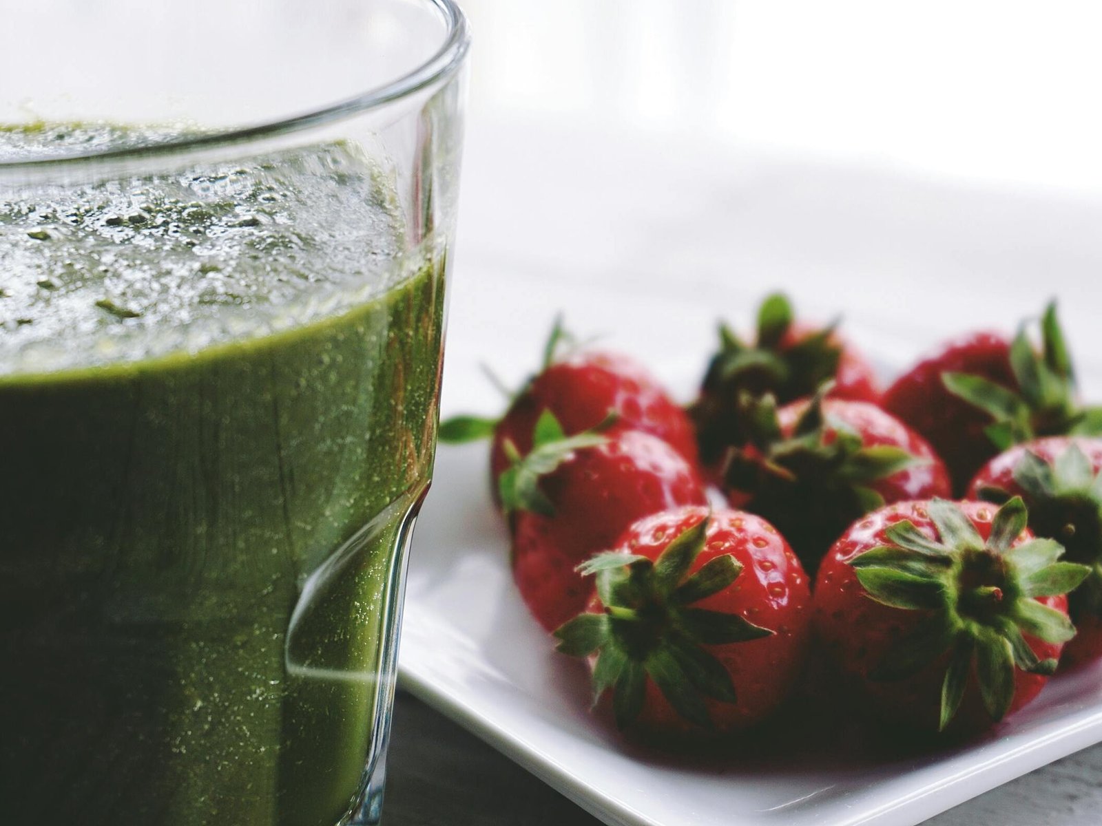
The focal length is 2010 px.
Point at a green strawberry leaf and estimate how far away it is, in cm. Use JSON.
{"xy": [903, 561], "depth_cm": 27.2}
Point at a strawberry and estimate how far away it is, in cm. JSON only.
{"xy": [945, 610], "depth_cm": 26.7}
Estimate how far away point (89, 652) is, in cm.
23.7
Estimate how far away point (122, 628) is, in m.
0.237
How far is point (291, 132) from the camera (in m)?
0.221
